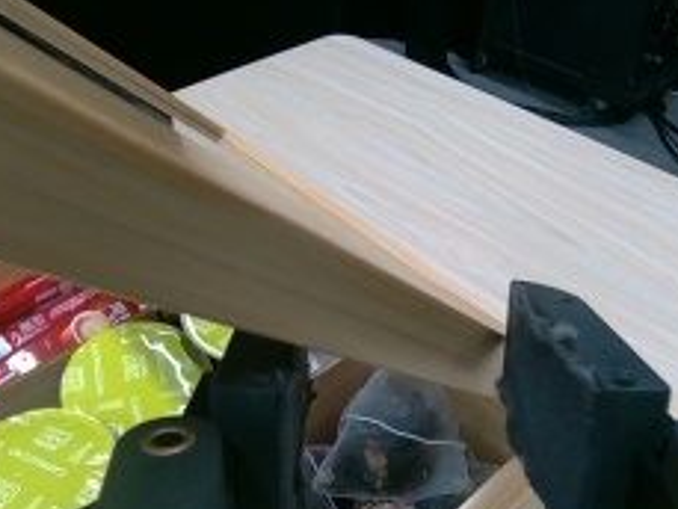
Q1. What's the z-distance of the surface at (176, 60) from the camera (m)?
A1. approx. 1.42 m

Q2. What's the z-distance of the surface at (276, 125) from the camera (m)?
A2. approx. 0.50 m

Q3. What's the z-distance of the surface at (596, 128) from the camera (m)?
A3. approx. 1.73 m

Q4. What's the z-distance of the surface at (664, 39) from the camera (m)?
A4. approx. 1.70 m

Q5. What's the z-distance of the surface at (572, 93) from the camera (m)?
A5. approx. 1.77 m

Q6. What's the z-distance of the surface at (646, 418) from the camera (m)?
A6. approx. 0.07 m

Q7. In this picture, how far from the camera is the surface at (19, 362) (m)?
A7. approx. 0.24 m

